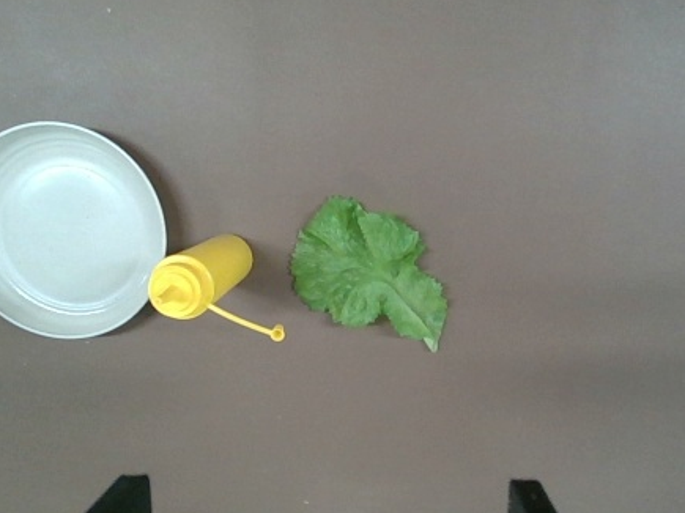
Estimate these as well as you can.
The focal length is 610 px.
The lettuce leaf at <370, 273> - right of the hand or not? Yep.
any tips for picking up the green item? Grip it lightly near the stem so it doesn't tear or get crushed.
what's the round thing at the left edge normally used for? Serving or holding food
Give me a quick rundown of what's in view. There's a pale round plate on the left, cut off by the frame, with a yellow squeeze bottle right beside it. A green lettuce leaf lies near the middle of a plain brown-grey surface. Two dark gripper tips show at the bottom edge.
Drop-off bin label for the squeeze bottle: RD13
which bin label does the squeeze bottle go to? The squeeze bottle goes to bin RD13.
